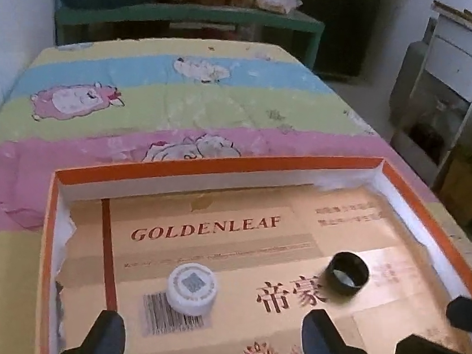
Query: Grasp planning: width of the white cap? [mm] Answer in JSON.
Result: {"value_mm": 28}
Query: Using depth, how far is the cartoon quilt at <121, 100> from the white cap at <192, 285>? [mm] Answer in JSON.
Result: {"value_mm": 289}
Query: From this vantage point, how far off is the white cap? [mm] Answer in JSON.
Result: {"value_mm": 197}
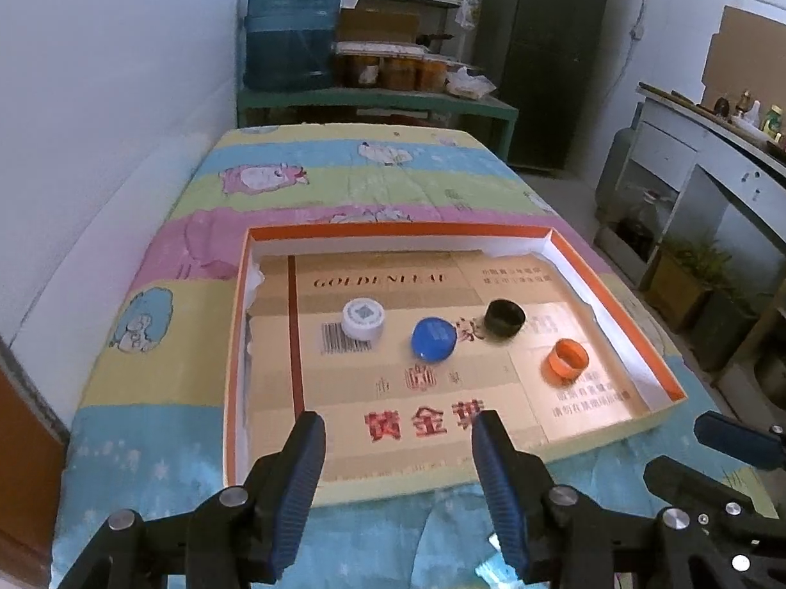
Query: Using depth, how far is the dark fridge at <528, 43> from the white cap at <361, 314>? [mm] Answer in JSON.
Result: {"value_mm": 2100}
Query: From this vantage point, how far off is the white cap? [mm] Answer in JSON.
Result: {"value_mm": 265}
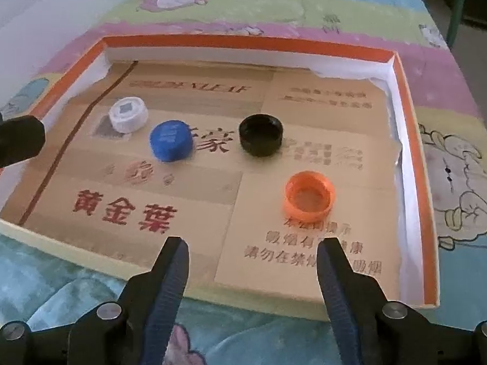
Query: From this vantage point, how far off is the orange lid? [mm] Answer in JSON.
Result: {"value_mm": 203}
